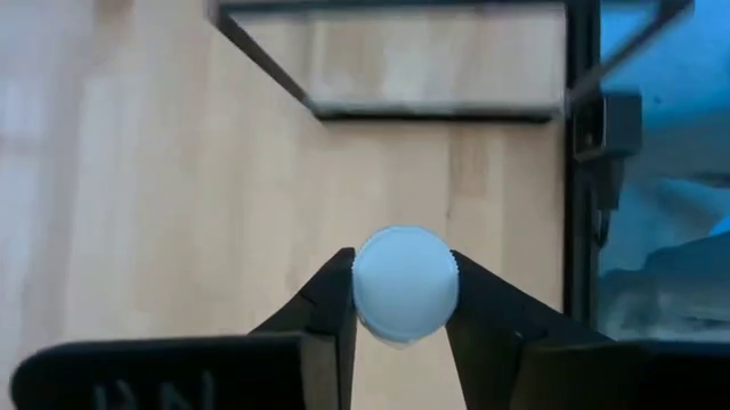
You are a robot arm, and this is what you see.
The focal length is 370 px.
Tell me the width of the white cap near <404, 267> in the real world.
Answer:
2.5 centimeters
